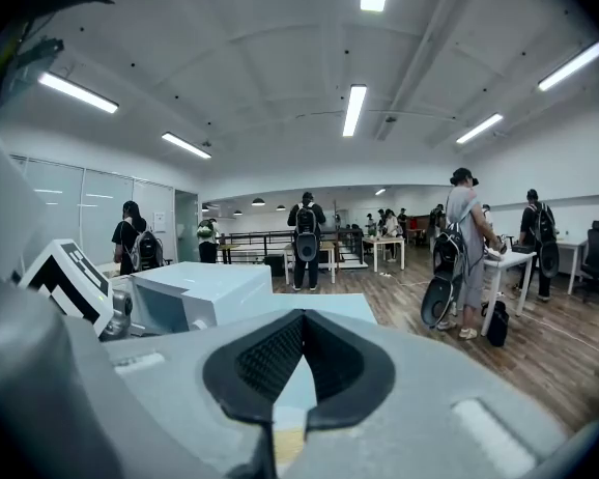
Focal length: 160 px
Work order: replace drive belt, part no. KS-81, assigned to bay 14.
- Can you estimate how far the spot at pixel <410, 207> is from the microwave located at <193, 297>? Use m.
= 6.30
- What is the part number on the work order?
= KS-81
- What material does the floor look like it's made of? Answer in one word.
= Wood
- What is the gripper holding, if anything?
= Nothing that can be seen
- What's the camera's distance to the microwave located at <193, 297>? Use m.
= 0.28
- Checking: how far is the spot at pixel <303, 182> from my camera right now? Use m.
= 3.94
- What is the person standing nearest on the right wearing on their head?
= A dark cap
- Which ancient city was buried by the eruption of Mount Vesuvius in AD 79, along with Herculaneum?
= Pompeii was buried by the eruption.
